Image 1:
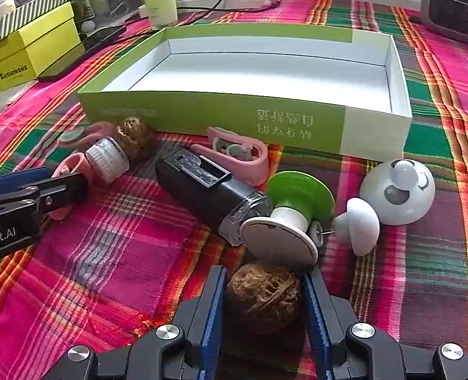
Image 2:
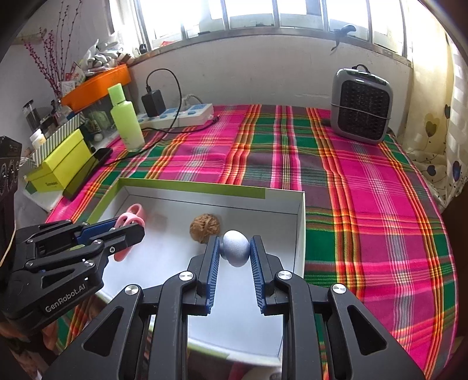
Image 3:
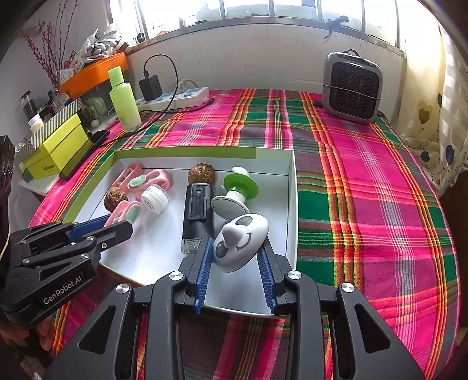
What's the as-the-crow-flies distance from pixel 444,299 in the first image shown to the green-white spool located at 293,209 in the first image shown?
8.3 centimeters
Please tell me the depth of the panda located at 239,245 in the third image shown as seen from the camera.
10.4 centimeters
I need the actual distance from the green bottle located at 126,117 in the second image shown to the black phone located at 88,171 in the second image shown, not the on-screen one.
15.2 centimeters
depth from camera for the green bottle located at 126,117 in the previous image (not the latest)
29.1 centimeters
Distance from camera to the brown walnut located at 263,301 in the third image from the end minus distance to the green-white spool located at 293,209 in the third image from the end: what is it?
-2.4 centimeters
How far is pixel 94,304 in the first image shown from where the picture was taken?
13.1 centimeters
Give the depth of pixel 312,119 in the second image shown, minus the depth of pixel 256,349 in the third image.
24.8 centimeters
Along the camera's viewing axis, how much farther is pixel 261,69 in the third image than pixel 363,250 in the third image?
31.1 centimeters
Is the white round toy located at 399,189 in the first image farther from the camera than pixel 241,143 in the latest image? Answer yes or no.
no
